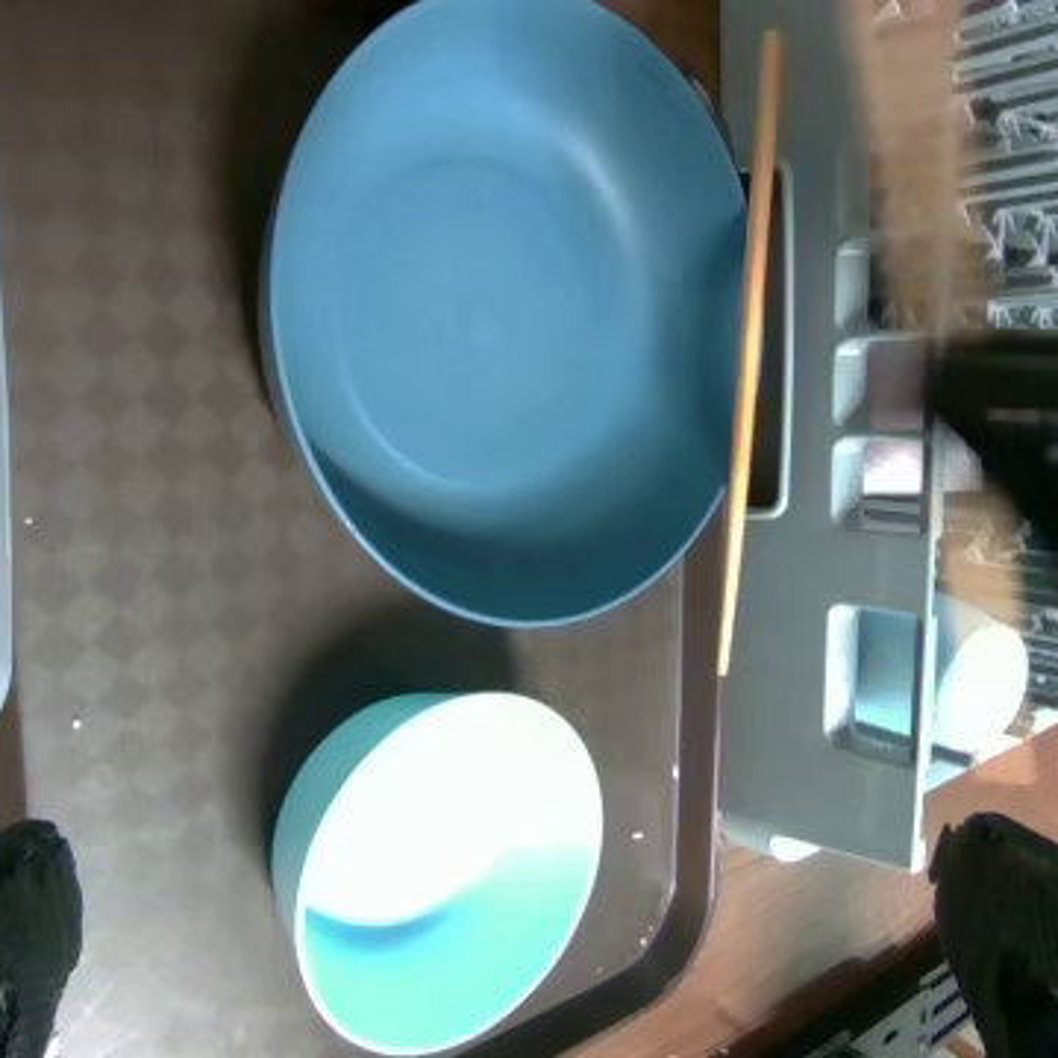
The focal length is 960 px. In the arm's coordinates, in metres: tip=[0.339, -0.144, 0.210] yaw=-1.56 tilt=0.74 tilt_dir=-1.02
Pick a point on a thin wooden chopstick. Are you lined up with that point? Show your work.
Thin wooden chopstick: at (750, 307)
Going straight down, the gripper lands at: (18, 584)
Error right in the image ≈ 0.235 m
Error up in the image ≈ 0.090 m
Image right, in the arm's axes = (cos(yaw), sin(yaw)) = (cos(-1.56), sin(-1.56)) = (0.011, -1.000)
Image up, in the arm's axes = (-sin(yaw), cos(yaw)) = (1.000, 0.011)
Move = error right × image right + error up × image up = 0.235 × (0.011, -1.000) + 0.090 × (1.000, 0.011) = (0.093, -0.234) m
Target = tip + move = (0.339, -0.144) + (0.093, -0.234) = (0.432, -0.378) m
Distance to move = √(0.093² + (-0.234)²) = 0.252 m
Lined up (within 0.02 m)? 0.252 ≥ 0.02, so no
